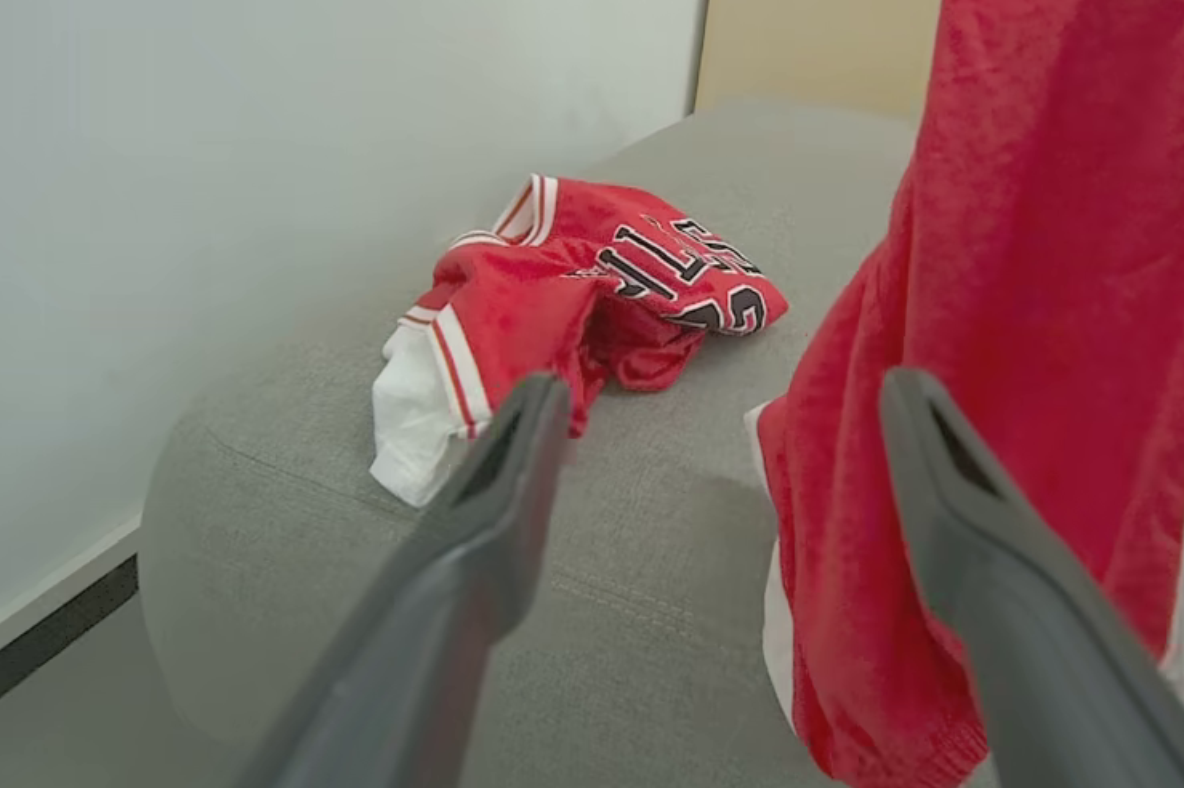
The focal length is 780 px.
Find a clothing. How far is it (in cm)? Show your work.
Position in the image: (587, 292)
Edge pixels: (374, 418), (696, 223)
Size in pixels = sqrt((696 - 374)^2 + (418 - 223)^2) = 376 px
True size: about 22.0 cm
Depth = focal length * true size / size in pixels = 780 * 22.0 / 376 = 45.6 cm
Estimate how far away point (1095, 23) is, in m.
0.194
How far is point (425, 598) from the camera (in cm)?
7.7
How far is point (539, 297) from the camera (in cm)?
43.7
